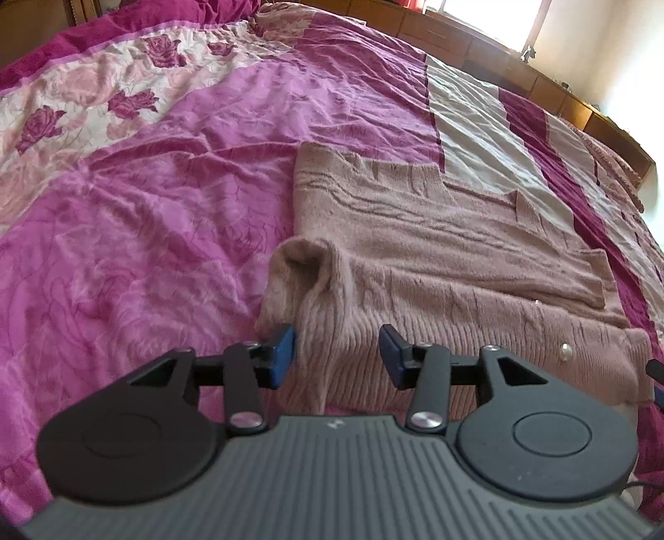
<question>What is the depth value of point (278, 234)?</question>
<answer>25.0 cm</answer>
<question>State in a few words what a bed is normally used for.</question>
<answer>Sleeping or resting</answer>
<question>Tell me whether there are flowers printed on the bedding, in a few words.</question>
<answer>Yes, there are.</answer>
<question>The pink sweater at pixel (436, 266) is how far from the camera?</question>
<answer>26.1 cm</answer>
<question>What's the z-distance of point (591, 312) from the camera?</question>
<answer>27.4 cm</answer>
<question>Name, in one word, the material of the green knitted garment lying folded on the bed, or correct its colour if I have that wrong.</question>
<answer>Pink</answer>
